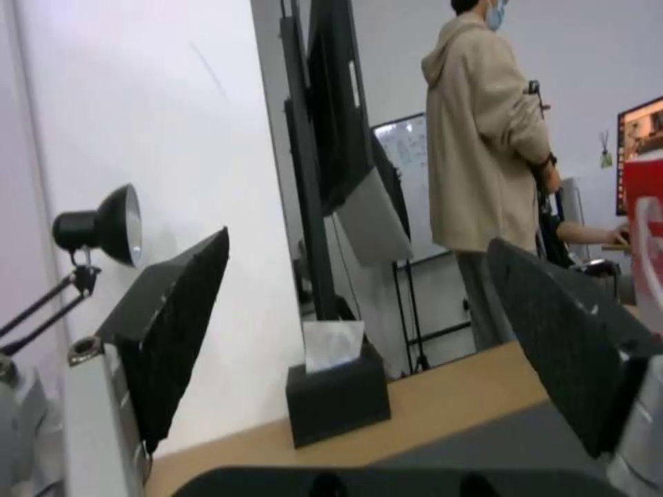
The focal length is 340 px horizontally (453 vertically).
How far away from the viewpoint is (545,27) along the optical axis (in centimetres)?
317.2

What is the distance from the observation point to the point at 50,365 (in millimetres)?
741

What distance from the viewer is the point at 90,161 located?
31.04 inches

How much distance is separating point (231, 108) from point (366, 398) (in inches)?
23.27

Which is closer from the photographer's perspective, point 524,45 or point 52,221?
point 52,221

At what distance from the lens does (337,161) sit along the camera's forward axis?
2.896 feet

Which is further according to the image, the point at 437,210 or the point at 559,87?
the point at 559,87

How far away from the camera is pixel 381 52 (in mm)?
3123

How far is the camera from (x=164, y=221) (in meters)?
0.800

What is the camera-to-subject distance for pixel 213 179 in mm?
810

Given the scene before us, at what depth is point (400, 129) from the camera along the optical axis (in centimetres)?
298.9

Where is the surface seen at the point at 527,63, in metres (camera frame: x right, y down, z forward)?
(1.877, -1.324, 3.183)

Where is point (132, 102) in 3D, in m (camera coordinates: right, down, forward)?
(-0.475, -0.263, 0.798)

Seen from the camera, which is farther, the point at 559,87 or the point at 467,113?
the point at 559,87

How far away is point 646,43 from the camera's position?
123.08 inches

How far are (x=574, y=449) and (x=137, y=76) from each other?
1011mm

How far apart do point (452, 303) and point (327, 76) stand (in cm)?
249.6

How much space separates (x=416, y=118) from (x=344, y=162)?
2.371m

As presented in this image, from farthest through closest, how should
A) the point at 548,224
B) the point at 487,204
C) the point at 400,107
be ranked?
1. the point at 400,107
2. the point at 548,224
3. the point at 487,204

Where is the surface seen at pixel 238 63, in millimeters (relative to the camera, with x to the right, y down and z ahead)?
(-225, -339, 818)

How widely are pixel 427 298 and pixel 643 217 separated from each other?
8.672 feet

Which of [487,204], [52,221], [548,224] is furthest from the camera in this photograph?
[548,224]

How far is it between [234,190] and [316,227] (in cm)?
24.6
